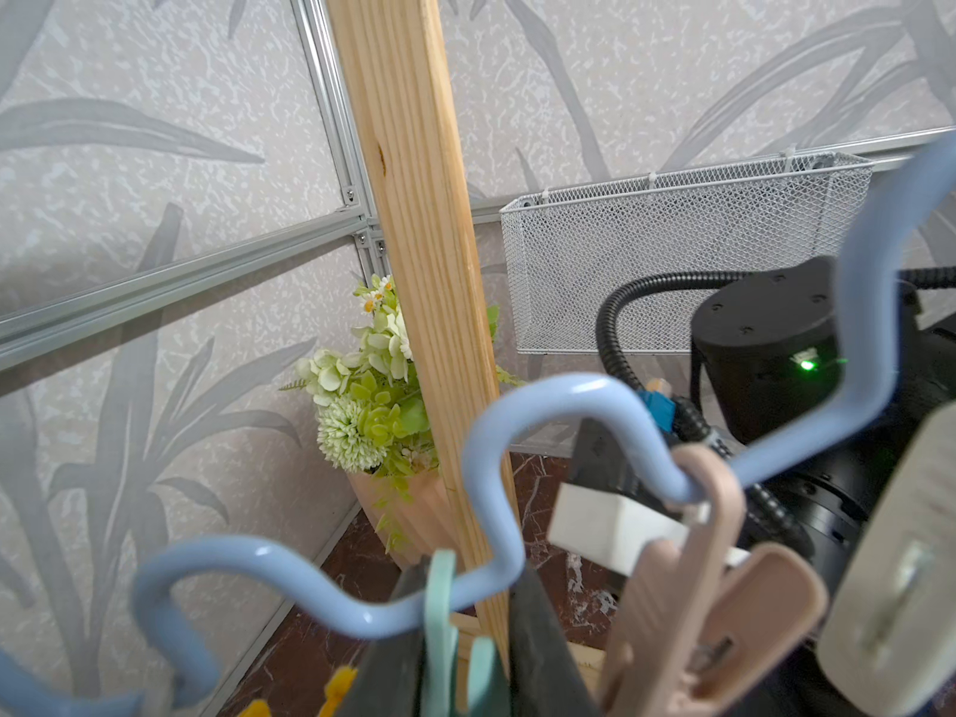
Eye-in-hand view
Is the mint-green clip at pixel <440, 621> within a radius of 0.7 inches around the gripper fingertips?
nope
